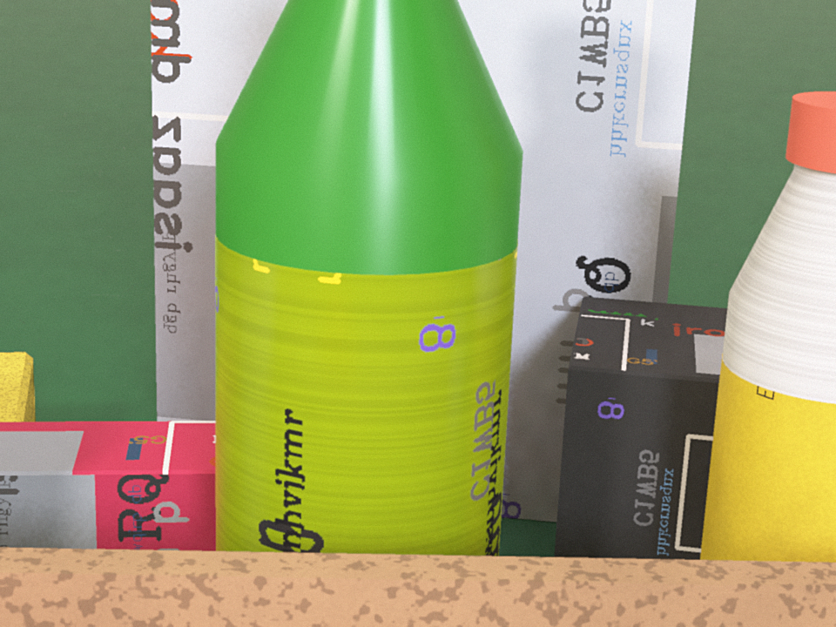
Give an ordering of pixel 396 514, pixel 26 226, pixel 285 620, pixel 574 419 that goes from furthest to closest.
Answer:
pixel 26 226
pixel 574 419
pixel 396 514
pixel 285 620

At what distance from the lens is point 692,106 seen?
4.171ft

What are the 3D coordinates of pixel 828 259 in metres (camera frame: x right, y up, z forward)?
(0.085, 0.011, 0.298)

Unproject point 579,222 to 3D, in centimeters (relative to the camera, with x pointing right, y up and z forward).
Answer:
(4.7, 2.6, 41.5)

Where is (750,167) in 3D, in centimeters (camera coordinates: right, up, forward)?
(23.3, 10.2, 101.0)

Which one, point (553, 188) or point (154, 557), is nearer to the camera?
point (154, 557)

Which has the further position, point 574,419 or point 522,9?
point 522,9

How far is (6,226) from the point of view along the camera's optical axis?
76.8 cm

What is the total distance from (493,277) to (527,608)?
73 millimetres

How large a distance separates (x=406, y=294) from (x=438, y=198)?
0.020m

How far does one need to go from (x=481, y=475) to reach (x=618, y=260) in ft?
0.429

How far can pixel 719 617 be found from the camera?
0.250 meters

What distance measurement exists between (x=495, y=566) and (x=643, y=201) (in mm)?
183

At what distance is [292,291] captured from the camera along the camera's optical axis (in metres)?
0.282

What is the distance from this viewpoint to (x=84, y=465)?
1.180ft

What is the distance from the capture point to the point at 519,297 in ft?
1.390

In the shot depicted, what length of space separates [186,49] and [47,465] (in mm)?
130

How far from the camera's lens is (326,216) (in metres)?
0.275

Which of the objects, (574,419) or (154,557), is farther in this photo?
(574,419)

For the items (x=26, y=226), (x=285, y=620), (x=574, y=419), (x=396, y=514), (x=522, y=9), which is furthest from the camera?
(x=26, y=226)

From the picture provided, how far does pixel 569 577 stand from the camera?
0.249 meters

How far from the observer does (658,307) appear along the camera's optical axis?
0.412 metres

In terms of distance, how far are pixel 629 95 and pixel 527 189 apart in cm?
3.9
